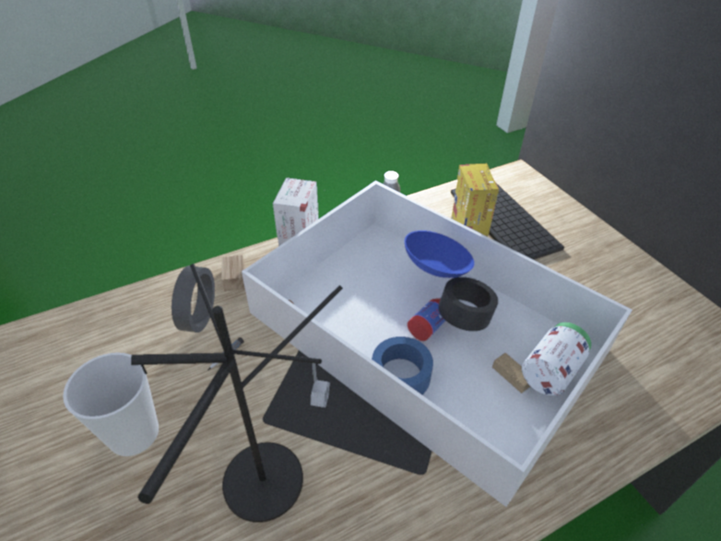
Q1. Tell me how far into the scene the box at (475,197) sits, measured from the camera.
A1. Approximately 1.145m.

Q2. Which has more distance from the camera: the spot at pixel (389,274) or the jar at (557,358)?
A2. The spot at pixel (389,274) sits farther back.

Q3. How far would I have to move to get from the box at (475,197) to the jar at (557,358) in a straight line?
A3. Looks like 0.404m.

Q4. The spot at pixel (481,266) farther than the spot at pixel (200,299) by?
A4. The gap is 0.346m.

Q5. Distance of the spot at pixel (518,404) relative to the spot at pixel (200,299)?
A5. ~0.577m

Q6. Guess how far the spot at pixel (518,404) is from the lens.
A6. Its depth is about 0.947m.

